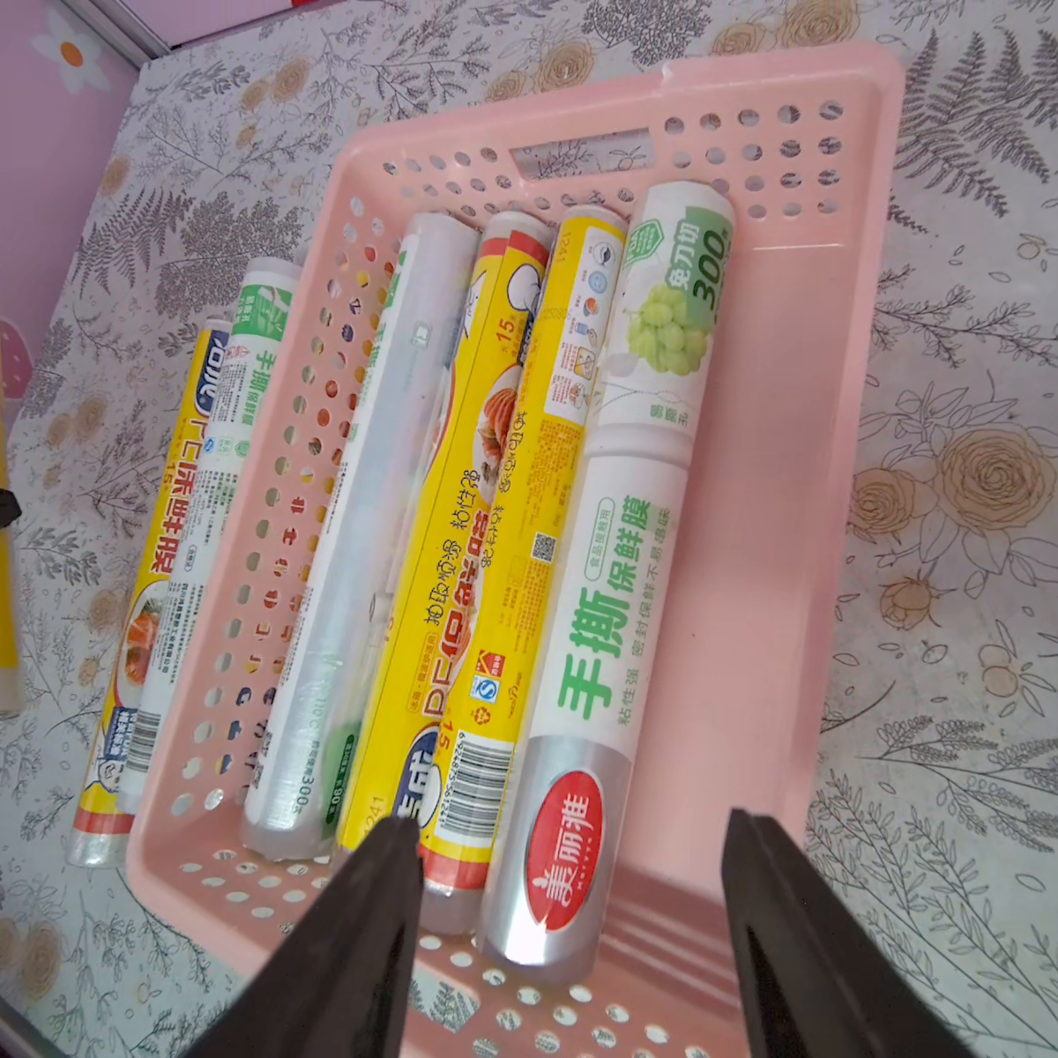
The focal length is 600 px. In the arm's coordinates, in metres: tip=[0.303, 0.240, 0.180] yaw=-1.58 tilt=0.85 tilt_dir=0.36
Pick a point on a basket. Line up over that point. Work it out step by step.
Basket: pixel (766, 514)
Spot straight below the gripper: (721, 780)
Offset right in the image ≈ 0.028 m
Offset up in the image ≈ 0.103 m
Image right, in the arm's axes = (cos(yaw), sin(yaw)) = (cos(-1.58), sin(-1.58)) = (-0.009, -1.000)
Image up, in the arm's axes = (-sin(yaw), cos(yaw)) = (1.000, -0.009)
Move = offset right × image right + offset up × image up = 0.028 × (-0.009, -1.000) + 0.103 × (1.000, -0.009) = (0.103, -0.029) m
New position = tip + move = (0.303, 0.240) + (0.103, -0.029) = (0.406, 0.211) m
Distance to move = √(0.103² + (-0.029)²) = 0.107 m
Already lined up (within 0.02 m)? 0.107 ≥ 0.02, so no
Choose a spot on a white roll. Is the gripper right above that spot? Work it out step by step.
White roll: pixel (611, 595)
Spot straight below the gripper: (721, 780)
Offset right in the image ≈ -0.030 m
Offset up in the image ≈ 0.065 m
Image right, in the arm's axes = (cos(yaw), sin(yaw)) = (cos(-1.58), sin(-1.58)) = (-0.009, -1.000)
Image up, in the arm's axes = (-sin(yaw), cos(yaw)) = (1.000, -0.009)
Move = offset right × image right + offset up × image up = -0.030 × (-0.009, -1.000) + 0.065 × (1.000, -0.009) = (0.065, 0.029) m
New position = tip + move = (0.303, 0.240) + (0.065, 0.029) = (0.368, 0.269) m
Distance to move = √(0.065² + 0.029²) = 0.071 m
Lined up (within 0.02 m)? 0.071 ≥ 0.02, so no
